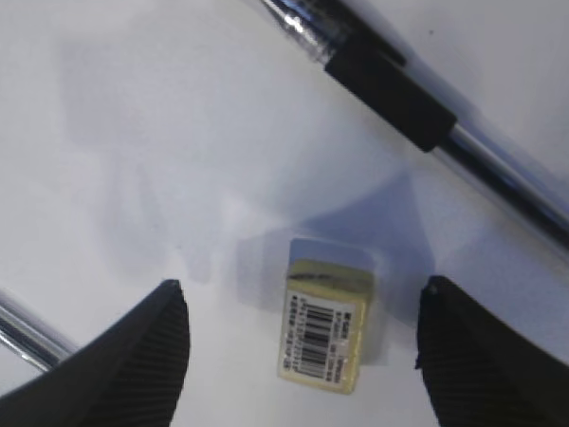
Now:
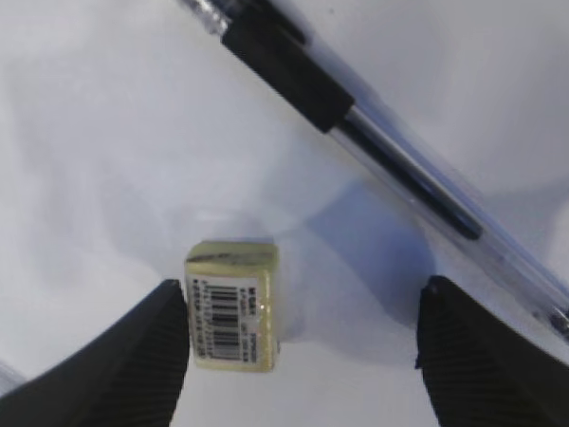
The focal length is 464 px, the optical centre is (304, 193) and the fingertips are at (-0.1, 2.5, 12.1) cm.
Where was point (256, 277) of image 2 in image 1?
[354, 304]
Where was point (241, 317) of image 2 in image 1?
[332, 338]
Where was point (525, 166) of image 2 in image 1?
out of view
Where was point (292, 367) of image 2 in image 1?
[369, 390]
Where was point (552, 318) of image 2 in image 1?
out of view
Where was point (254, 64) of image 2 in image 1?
[357, 90]
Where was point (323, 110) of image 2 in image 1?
[426, 129]
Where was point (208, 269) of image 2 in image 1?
[308, 289]
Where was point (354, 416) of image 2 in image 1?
out of view
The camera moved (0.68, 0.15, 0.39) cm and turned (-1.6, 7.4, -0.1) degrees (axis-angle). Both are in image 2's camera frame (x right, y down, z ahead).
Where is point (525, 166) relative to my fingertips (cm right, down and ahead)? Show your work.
Match in image 1: out of view, so can't triangulate
Depth: about 11.0 cm
Right of the camera = (x - centre x) * depth / focal length = (525 - 304) * 11.0 / 464 = 5.2 cm
Down from the camera = (y - centre y) * depth / focal length = (166 - 193) * 11.0 / 464 = -0.6 cm
Offset = (right, down, depth) - fingertips = (5.2, -0.6, 11.0) - (-0.1, 2.5, 12.1) = (5.3, -3.1, -1.1) cm
Between the fingers? no
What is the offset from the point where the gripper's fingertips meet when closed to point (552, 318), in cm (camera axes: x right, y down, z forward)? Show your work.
Match in image 1: out of view, so can't triangulate
Depth: about 12.0 cm
Right of the camera = (x - centre x) * depth / focal length = (552 - 304) * 12.0 / 464 = 6.4 cm
Down from the camera = (y - centre y) * depth / focal length = (318 - 193) * 12.0 / 464 = 3.2 cm
Offset = (right, down, depth) - fingertips = (6.4, 3.2, 12.0) - (-0.1, 2.5, 12.1) = (6.5, 0.7, -0.1) cm
Between the fingers? no
